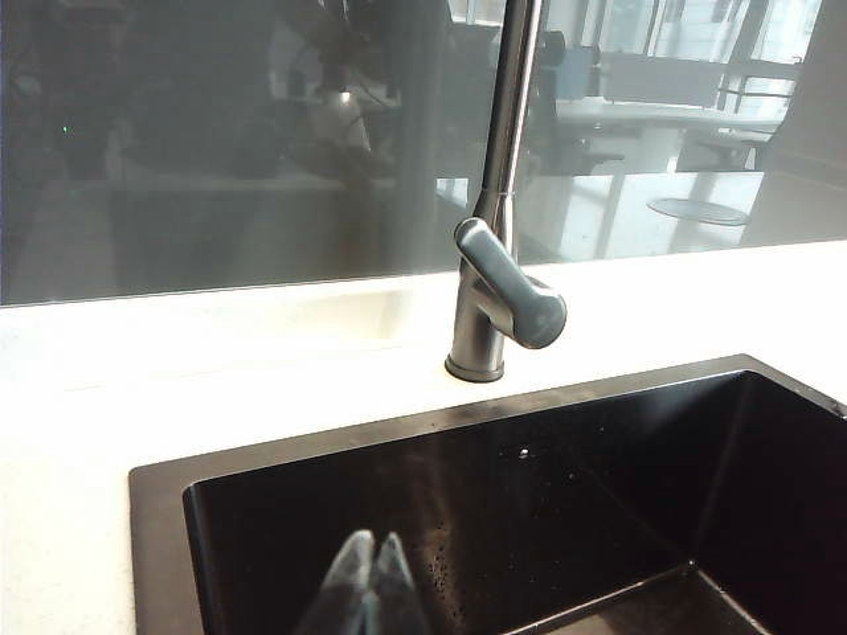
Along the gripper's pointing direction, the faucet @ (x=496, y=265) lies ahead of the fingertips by 26.1 cm.
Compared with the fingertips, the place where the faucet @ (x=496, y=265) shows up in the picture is higher.
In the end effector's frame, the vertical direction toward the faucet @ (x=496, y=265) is down.
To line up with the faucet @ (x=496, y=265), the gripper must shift right.
